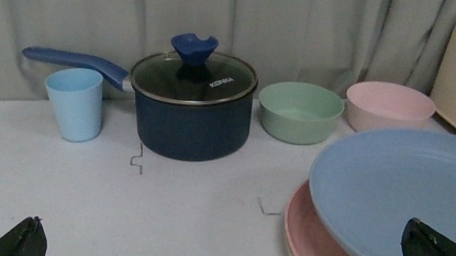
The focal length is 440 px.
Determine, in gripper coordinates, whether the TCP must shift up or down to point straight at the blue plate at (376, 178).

down

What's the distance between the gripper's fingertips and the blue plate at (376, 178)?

roughly 40.0 cm

